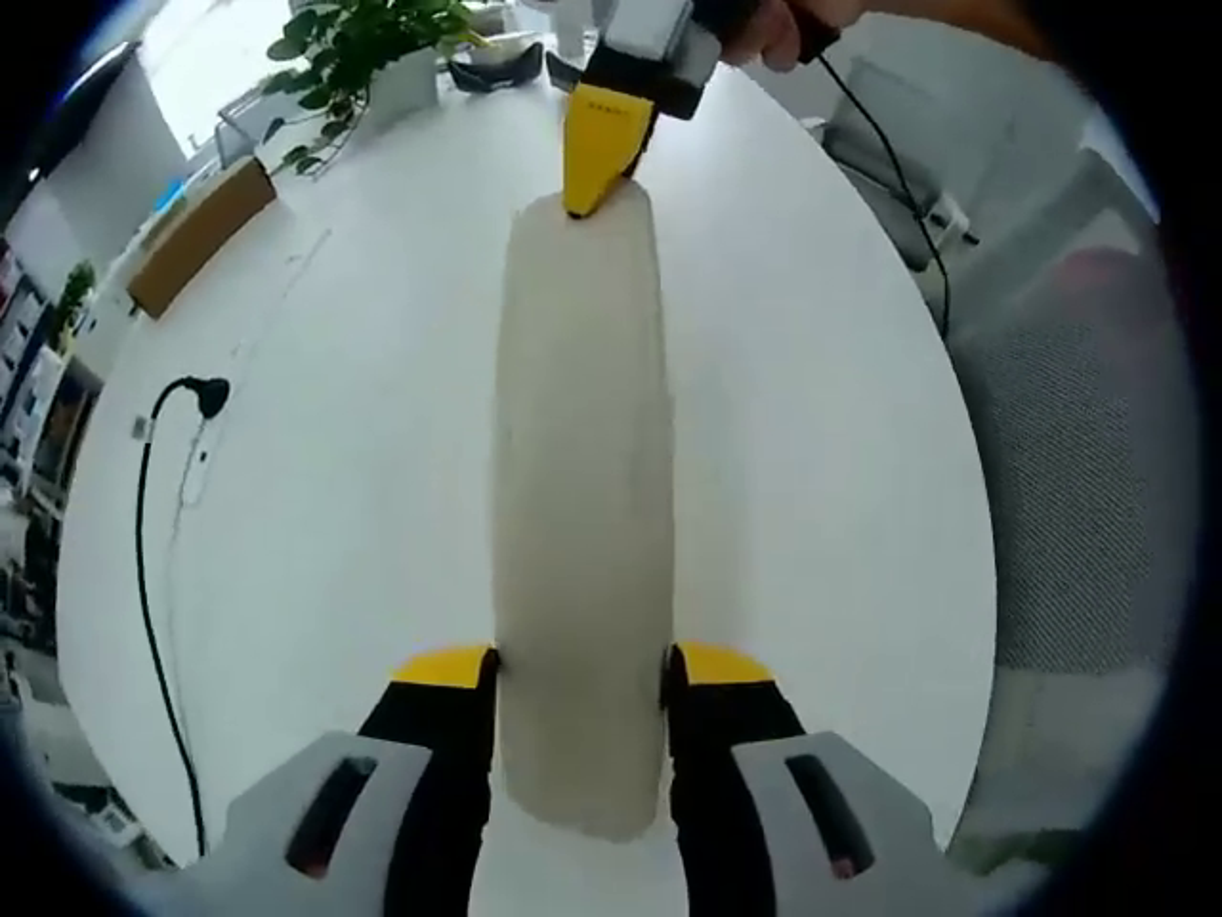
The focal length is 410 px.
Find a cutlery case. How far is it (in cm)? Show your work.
Location: (579, 497)
Endpoints: (493, 512), (673, 512)
Size in pixels = 673 - 493 = 180 px
True size: about 5.0 cm
Depth = focal length * true size / size in pixels = 410 * 5.0 / 180 = 11.4 cm
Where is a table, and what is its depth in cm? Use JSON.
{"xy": [325, 478], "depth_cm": 19.7}
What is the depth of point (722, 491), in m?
0.19
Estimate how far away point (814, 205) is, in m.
0.29
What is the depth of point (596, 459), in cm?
10.8
